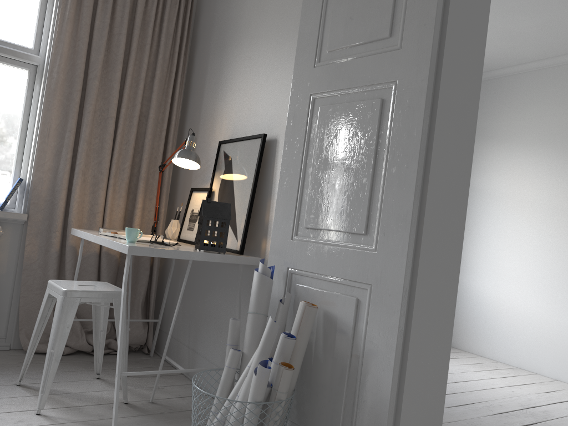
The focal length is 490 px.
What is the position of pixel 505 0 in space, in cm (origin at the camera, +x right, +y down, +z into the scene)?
(160, -153, 357)

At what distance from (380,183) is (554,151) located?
11.0 feet

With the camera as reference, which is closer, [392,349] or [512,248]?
[392,349]

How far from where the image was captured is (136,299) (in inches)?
126

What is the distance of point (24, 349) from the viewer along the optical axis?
9.60 feet

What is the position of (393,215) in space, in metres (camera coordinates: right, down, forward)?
(0.37, 0.01, 1.67)

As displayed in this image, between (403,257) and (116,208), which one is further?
(116,208)

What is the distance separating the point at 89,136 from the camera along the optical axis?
3050 mm

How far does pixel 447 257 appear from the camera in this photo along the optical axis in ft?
5.63

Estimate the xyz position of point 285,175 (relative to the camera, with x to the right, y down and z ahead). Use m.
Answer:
(0.01, -0.15, 2.07)

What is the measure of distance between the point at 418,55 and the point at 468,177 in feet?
1.53

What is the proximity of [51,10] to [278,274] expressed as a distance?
237cm

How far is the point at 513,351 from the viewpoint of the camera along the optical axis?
4.41 metres

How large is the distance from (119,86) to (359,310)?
2266mm

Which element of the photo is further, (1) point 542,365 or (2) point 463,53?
(1) point 542,365

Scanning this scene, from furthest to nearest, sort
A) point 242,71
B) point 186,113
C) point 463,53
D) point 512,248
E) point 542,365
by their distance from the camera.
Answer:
point 512,248
point 542,365
point 186,113
point 242,71
point 463,53

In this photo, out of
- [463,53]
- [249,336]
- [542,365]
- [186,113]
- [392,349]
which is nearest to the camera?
[392,349]

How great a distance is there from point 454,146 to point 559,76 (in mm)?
3430

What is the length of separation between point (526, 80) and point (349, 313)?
392cm

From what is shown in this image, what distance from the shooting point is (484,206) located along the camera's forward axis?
4.85 metres

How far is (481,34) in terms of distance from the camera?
1781 mm

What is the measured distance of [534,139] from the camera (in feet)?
14.8

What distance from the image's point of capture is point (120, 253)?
326 centimetres
